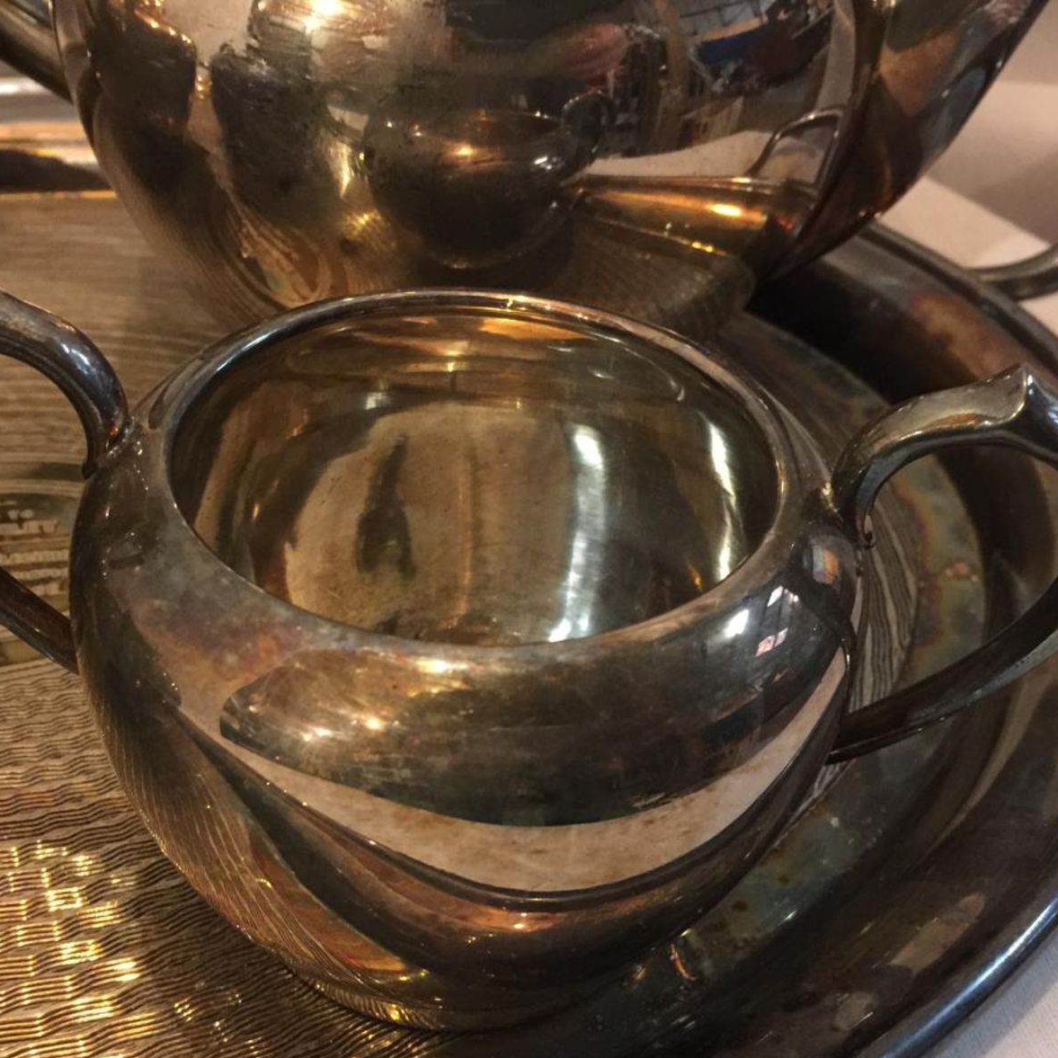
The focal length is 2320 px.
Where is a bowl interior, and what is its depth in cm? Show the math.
Pixel: (475, 476)
Edges: (175, 461), (776, 487)
Apparent span = √((776 − 175)² + (487 − 461)²) = 602 px
Actual span ≈ 7.8 cm
Distance from the camera = focal length × actual span / apparent span = 2320 × 7.8 / 602 = 30.1 cm
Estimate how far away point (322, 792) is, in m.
0.222
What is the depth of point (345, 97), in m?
0.287
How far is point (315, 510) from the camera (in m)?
0.306
